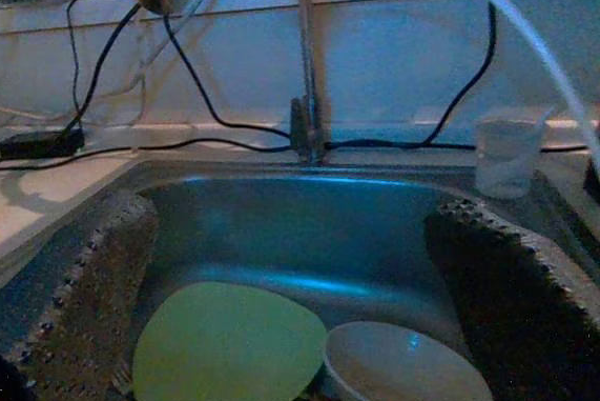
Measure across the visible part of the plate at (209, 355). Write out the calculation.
True span ~ 21.6 cm
Endpoints: (137, 342), (315, 374)
Span in pixels = sqrt((315 - 137)**2 + (374 - 342)**2) = 181 px
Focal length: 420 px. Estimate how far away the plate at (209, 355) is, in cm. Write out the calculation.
Depth = focal length * true span / span in pixels = 420 * 21.6 / 181 = 50.1 cm
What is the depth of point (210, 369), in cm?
46.3
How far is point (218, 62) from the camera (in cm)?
58.6
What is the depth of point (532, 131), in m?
0.420
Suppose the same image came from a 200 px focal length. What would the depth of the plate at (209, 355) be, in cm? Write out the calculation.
Depth = focal length * true span / span in pixels = 200 * 21.6 / 181 = 23.9 cm
